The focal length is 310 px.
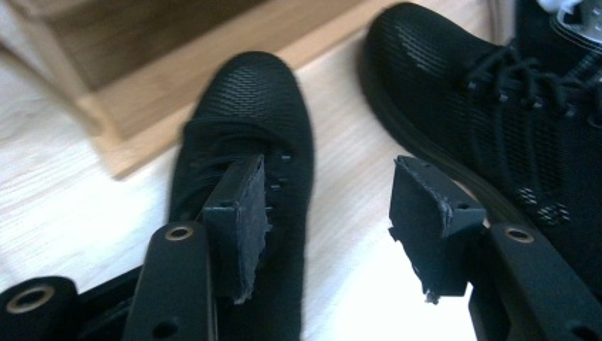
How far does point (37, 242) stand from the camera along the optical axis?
0.708 feet

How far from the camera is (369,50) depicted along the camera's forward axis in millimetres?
247

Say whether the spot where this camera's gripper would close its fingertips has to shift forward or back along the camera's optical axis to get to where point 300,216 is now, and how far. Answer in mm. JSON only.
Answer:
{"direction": "forward", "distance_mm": 67}

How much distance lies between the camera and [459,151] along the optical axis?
0.214 meters

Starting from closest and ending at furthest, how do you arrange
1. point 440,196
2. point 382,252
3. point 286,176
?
1. point 440,196
2. point 286,176
3. point 382,252

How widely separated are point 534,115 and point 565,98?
0.051ft

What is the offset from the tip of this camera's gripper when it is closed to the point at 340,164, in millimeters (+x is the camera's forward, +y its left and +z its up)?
(136, -22, 13)

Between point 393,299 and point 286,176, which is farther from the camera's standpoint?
point 393,299

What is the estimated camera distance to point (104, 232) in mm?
221

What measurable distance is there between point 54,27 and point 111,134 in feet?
0.407

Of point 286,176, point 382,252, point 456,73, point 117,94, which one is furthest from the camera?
point 117,94

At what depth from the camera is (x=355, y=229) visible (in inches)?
9.15

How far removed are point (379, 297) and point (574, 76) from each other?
217mm

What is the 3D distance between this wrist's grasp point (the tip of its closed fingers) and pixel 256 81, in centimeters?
11.8

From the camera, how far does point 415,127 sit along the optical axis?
0.765 ft

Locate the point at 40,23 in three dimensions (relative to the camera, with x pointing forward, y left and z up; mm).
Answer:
(266, 226, 128)

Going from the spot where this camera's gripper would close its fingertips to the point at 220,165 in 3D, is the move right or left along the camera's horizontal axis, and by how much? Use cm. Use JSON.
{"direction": "left", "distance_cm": 5.3}

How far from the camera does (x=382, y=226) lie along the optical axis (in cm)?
23.5

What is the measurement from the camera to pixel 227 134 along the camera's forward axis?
0.180 meters

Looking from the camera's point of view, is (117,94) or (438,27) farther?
(117,94)

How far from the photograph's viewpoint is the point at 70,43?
0.264 meters

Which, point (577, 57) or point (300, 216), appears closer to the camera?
point (300, 216)

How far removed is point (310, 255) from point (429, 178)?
0.152 metres

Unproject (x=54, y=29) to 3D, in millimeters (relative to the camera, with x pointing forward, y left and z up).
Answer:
(267, 215, 124)

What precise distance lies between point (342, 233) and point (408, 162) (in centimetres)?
14.2

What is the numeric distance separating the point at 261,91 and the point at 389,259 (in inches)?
5.91

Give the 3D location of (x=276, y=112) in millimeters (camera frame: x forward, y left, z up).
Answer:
(194, 16, 36)
